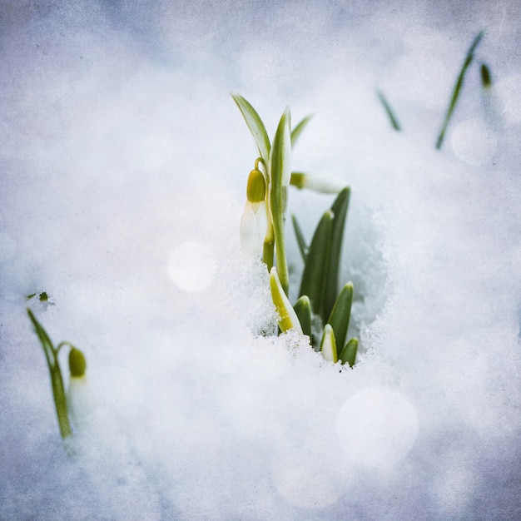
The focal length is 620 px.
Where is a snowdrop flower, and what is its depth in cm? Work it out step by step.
Position in the image: (254, 215)
Opposite edges: (251, 255), (257, 169)
Apparent size = √((257 − 251)² + (255 − 169)²) = 86 px
Physical size ≈ 2.5 cm
Depth = focal length × physical size ÷ apparent size = 620 × 2.5 ÷ 86 = 18.0 cm
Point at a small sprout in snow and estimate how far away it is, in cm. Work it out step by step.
Position in the image: (318, 249)
Opposite edges: (240, 96), (333, 361)
Apparent size = √((333 − 240)² + (361 − 96)²) = 281 px
Physical size ≈ 8.3 cm
Depth = focal length × physical size ÷ apparent size = 620 × 8.3 ÷ 281 = 18.3 cm
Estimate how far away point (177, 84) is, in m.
0.19
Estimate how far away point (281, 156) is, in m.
0.17
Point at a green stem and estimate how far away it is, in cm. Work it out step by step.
Position in the image: (54, 374)
Opposite edges: (27, 308), (69, 434)
Apparent size = √((69 − 27)² + (434 − 308)²) = 133 px
Physical size ≈ 4.0 cm
Depth = focal length × physical size ÷ apparent size = 620 × 4.0 ÷ 133 = 18.6 cm
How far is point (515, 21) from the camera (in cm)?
19.4
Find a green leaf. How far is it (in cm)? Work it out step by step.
Position in the image: (280, 191)
Opposite edges: (285, 292), (287, 107)
Apparent size = √((287 − 285)² + (292 − 107)²) = 185 px
Physical size ≈ 5.1 cm
Depth = focal length × physical size ÷ apparent size = 620 × 5.1 ÷ 185 = 17.1 cm
